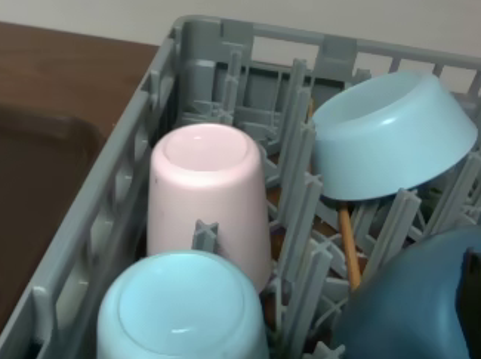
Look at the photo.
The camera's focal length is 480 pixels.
Q: Determine the lateral and vertical displacement of the end effector required to align it with the light-blue cup seen at (182, 337) in the gripper's own frame. (Unit: millimetres) Roughly is fine. Count right and up as positive.
A: (-10, -57)
Q: Lateral shift needed to align the end effector with the bowl seen at (397, 130) in millimetres? Roughly is fine. Use signs: + is right.
A: 113
Q: How far is it, along the gripper's heading, from the fingertips to the bowl seen at (397, 130) in millimetres? Roughly is fine.
A: 196
Q: What is the remaining forward travel for the fingers to reach the light-blue cup seen at (182, 337) in millimetres? Roughly is fine.
A: 39
